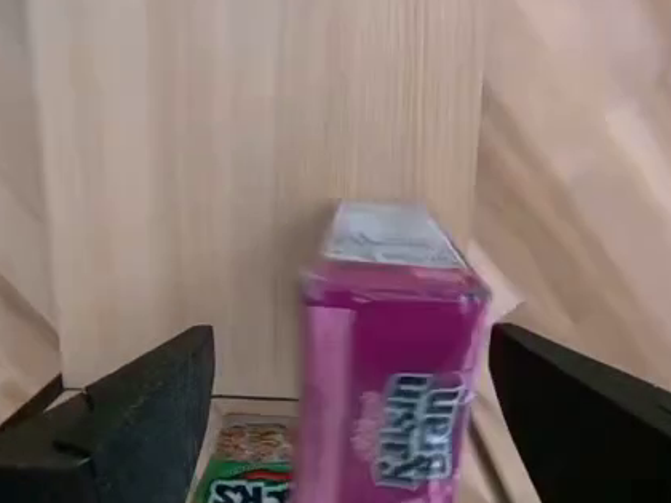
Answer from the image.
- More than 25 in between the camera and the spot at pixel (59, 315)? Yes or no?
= No.
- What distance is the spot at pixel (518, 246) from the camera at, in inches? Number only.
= 11.4
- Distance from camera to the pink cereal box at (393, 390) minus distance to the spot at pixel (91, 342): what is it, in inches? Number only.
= -5.2
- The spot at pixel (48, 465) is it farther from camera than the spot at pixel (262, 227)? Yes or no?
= No.
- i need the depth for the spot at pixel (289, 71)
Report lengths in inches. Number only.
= 8.9
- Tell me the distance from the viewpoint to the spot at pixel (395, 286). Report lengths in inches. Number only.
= 4.7
